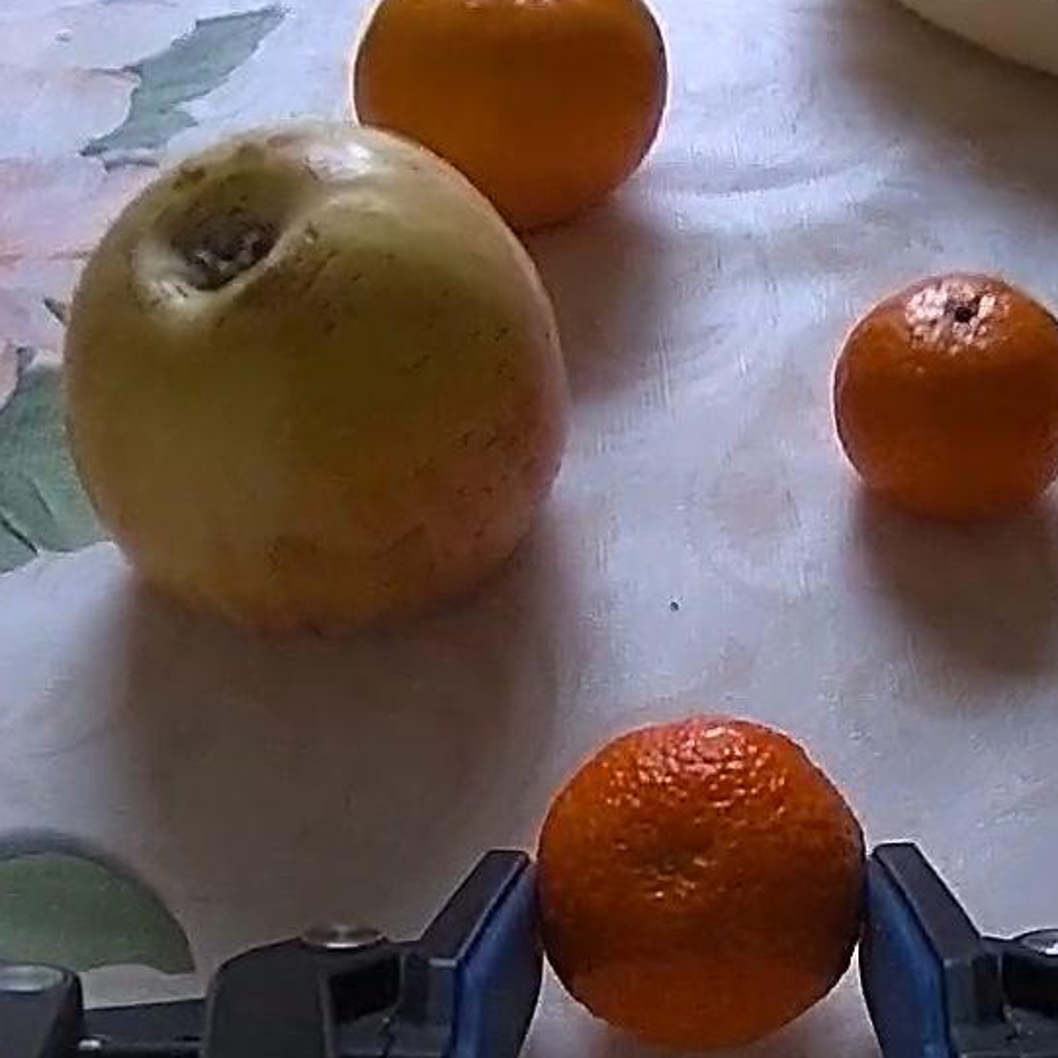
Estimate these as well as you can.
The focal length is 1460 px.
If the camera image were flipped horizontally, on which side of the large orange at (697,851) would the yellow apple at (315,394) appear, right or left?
Right
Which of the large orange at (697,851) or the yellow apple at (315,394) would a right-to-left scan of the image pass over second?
The yellow apple
